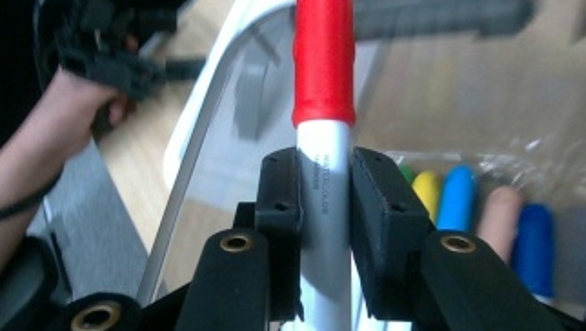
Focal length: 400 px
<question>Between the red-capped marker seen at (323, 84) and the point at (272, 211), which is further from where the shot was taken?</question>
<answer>the red-capped marker seen at (323, 84)</answer>
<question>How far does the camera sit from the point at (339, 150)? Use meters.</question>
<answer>0.103 m</answer>
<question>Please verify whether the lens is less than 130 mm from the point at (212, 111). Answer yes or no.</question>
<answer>no</answer>
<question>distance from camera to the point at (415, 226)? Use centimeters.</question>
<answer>7.5 cm</answer>
